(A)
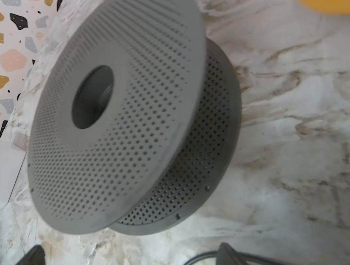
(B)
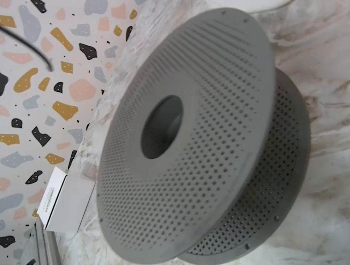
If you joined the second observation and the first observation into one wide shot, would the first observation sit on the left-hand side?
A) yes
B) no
B
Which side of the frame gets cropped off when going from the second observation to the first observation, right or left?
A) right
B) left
B
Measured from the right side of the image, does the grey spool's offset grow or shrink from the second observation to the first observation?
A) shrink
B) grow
B
